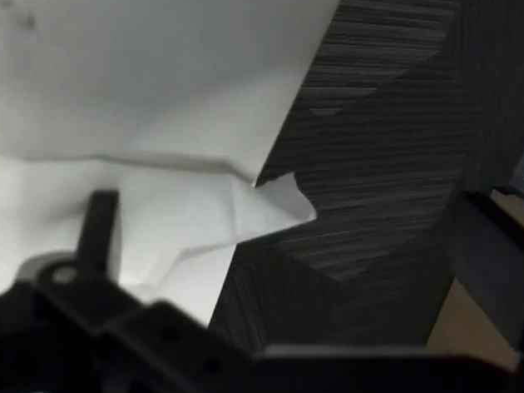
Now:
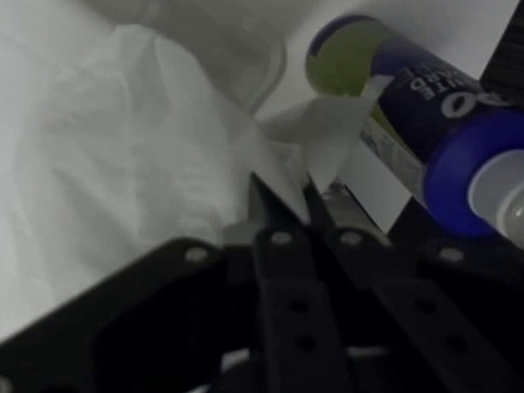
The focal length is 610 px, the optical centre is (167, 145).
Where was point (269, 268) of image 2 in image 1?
on the gripper
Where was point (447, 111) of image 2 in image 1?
out of view
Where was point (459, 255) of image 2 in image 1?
on the gripper
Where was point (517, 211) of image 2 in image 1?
out of view
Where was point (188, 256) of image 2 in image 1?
on the gripper
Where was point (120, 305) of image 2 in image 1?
on the gripper
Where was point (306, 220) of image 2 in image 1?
on the gripper
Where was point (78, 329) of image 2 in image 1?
on the gripper
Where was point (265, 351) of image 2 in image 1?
on the gripper
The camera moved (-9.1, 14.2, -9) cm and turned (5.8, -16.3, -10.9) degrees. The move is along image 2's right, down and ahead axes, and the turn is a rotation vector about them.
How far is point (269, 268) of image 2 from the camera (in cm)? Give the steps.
Match in image 1: it moves with the camera, so can't triangulate
Depth by eye ≈ 11.5 cm
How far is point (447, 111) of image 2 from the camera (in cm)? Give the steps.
Match in image 1: out of view, so can't triangulate
Depth by eye ≈ 22.8 cm
